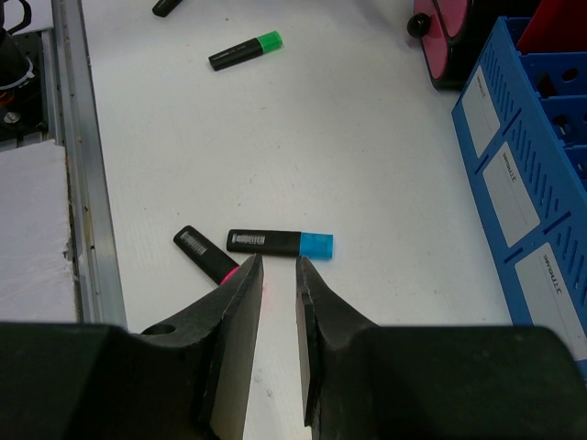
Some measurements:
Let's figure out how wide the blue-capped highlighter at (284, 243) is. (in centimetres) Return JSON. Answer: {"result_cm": 2.4}
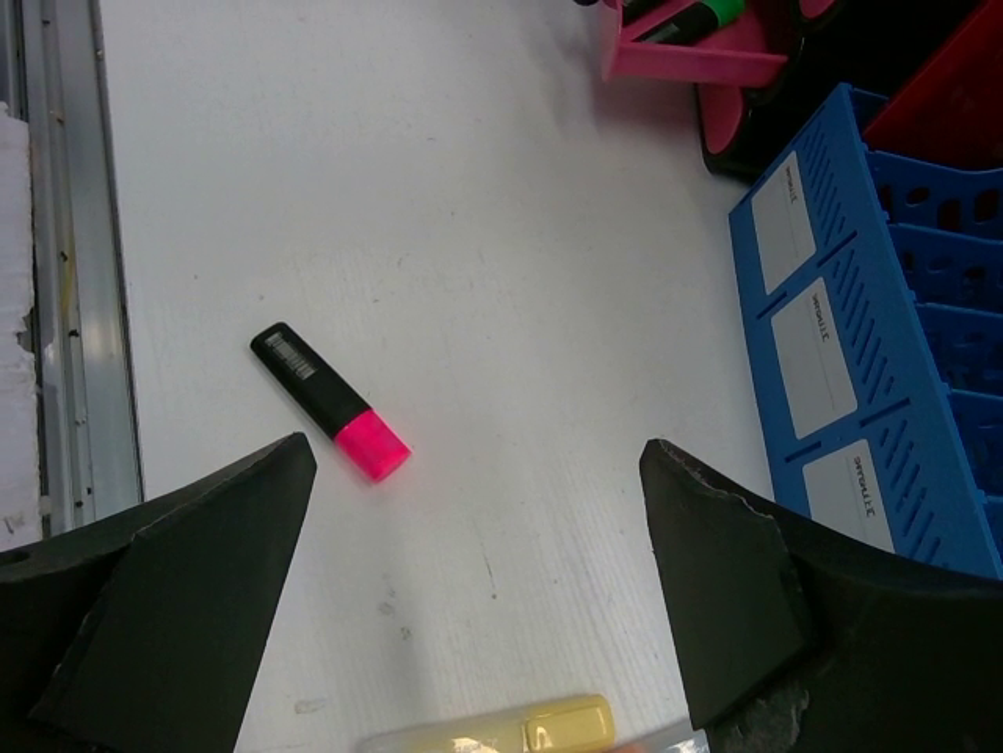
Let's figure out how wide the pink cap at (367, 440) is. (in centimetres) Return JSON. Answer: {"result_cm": 3.4}
